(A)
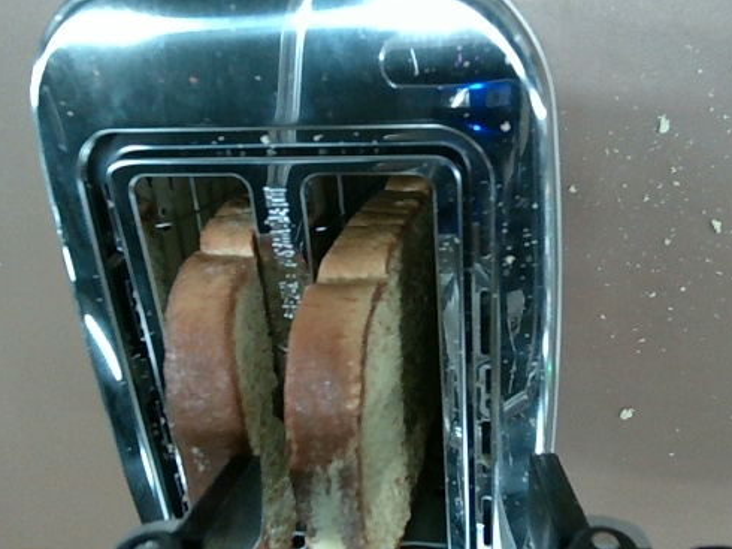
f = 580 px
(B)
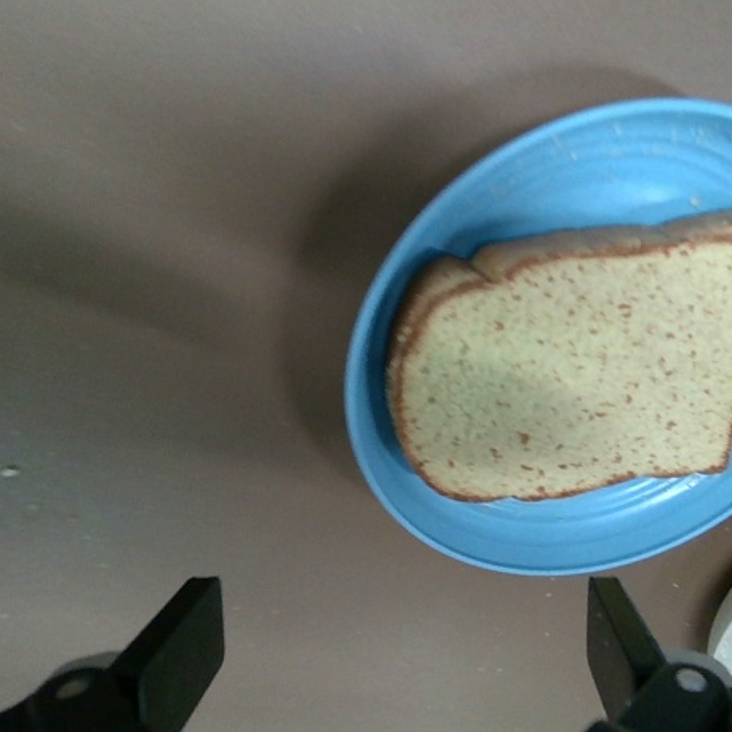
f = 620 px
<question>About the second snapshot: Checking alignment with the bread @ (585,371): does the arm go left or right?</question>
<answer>right</answer>
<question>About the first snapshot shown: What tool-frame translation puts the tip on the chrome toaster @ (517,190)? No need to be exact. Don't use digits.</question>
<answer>right: thirty-two millimetres / up: eighty millimetres / back: nine millimetres</answer>
